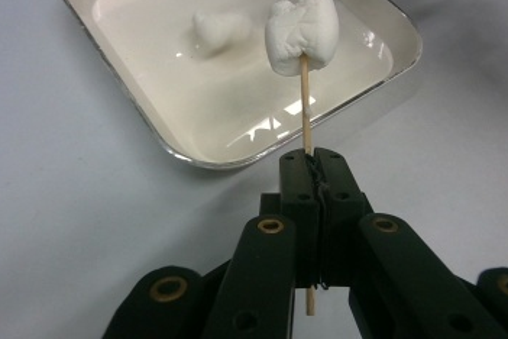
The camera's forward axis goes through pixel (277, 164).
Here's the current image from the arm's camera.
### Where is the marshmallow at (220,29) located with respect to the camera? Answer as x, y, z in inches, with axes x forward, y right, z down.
(6.8, -1.3, -3.0)

